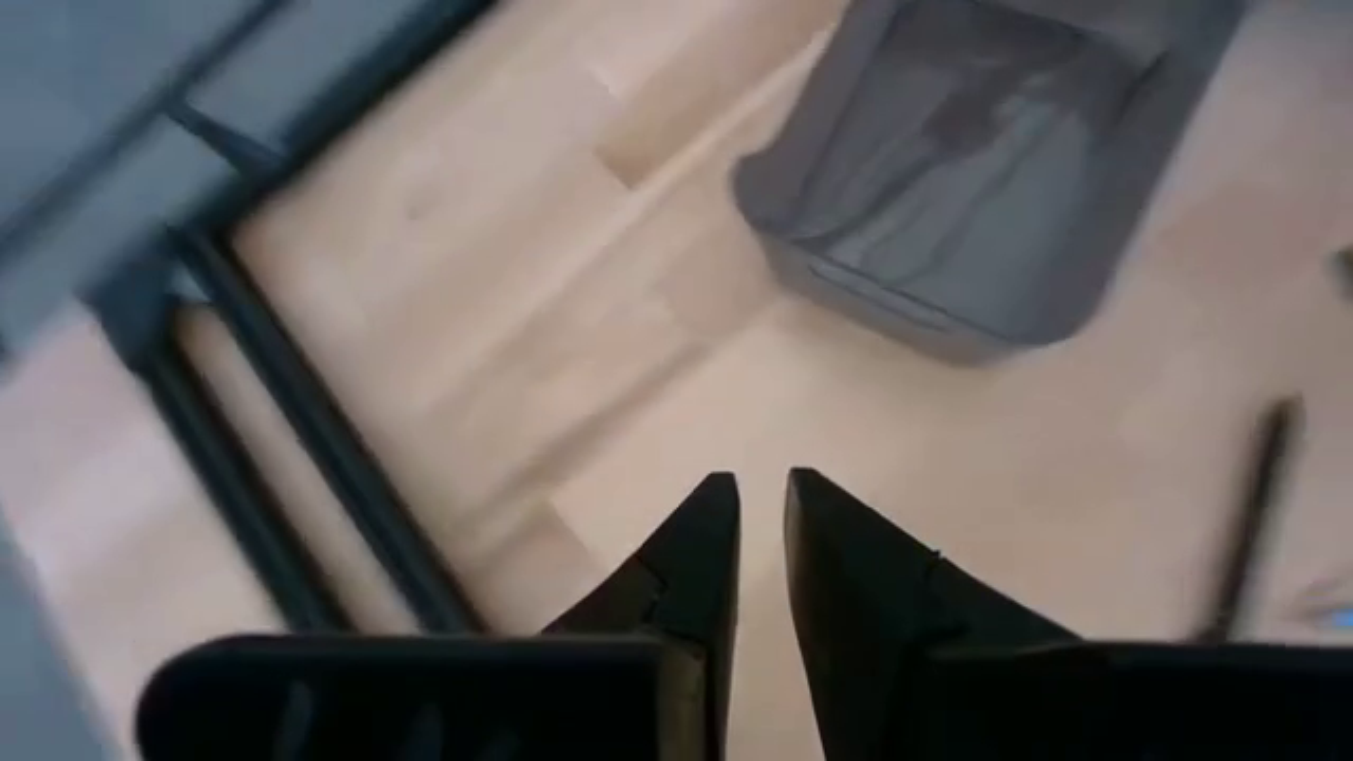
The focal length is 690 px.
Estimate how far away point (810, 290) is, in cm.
32.4
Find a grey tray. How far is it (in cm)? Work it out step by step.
Position in the image: (973, 170)
Endpoints: (829, 46), (1144, 206)
Size in pixels = sqrt((1144 - 829)^2 + (206 - 46)^2) = 353 px
Real size: about 15.8 cm
Distance from the camera = focal length * real size / size in pixels = 690 * 15.8 / 353 = 30.9 cm
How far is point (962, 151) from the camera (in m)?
0.332
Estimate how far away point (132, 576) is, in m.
0.368
